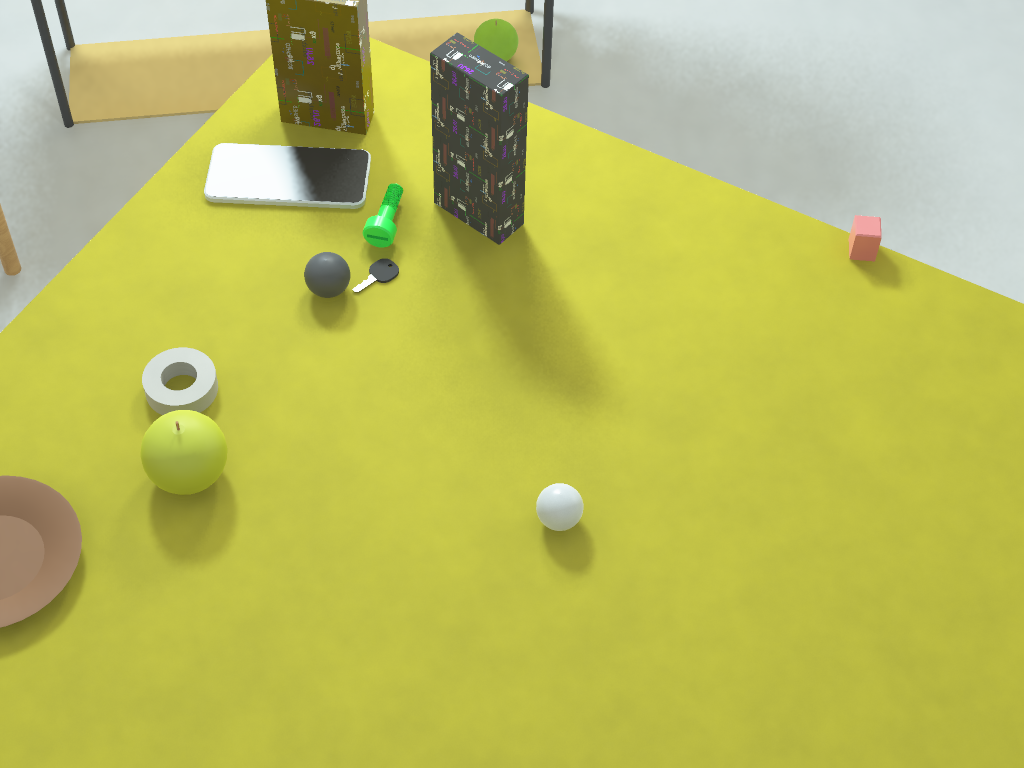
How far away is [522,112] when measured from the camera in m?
1.50

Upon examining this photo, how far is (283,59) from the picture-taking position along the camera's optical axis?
163.6 cm

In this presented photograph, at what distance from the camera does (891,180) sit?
293.7 cm

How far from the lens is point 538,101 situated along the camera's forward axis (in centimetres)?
304.2

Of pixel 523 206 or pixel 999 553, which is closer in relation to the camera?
pixel 999 553

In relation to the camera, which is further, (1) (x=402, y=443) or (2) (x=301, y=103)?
(2) (x=301, y=103)

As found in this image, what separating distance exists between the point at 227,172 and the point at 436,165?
0.707ft

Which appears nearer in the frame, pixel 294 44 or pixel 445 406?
pixel 445 406

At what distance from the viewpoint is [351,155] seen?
5.475ft

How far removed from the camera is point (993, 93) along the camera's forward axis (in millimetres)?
3075

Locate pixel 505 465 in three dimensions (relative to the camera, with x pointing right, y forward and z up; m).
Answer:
(-0.006, 1.457, -0.071)

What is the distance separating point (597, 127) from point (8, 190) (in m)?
1.03

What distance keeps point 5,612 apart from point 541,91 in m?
1.91

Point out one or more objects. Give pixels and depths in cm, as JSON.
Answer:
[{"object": "box", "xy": [479, 137], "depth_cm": 151.8}, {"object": "ball", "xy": [559, 507], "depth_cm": 138.9}]

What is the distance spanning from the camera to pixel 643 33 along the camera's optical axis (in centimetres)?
315.8

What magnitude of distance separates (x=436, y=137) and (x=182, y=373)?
1.054ft

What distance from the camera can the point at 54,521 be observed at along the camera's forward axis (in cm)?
140.2

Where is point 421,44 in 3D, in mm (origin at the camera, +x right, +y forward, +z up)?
(-168, 3119, 632)
